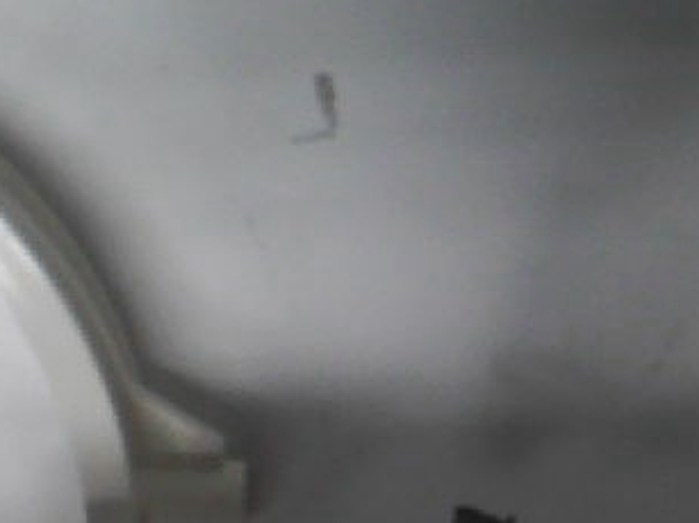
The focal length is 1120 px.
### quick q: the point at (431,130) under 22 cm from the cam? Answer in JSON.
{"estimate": true}

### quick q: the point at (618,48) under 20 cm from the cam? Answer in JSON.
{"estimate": true}

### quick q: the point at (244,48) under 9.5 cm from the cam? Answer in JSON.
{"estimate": false}

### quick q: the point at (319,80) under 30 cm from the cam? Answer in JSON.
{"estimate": true}

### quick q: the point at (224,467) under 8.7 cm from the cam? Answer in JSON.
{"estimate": false}

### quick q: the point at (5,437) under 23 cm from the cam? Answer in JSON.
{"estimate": true}

